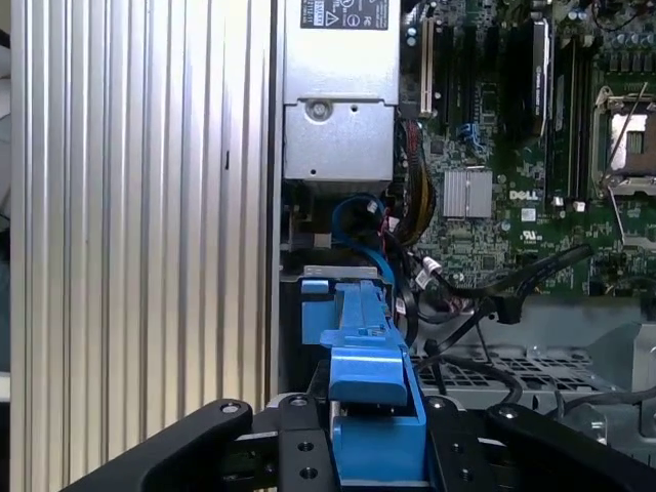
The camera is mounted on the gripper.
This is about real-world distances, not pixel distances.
[INFO] point <637, 298> distance from point <83, 159>: 56.0 cm
[INFO] point <235, 428> distance from point <619, 141>: 41.7 cm
[INFO] point <504, 326> distance from point <543, 15>: 26.6 cm
[INFO] camera depth of point <543, 15>: 30.2 cm
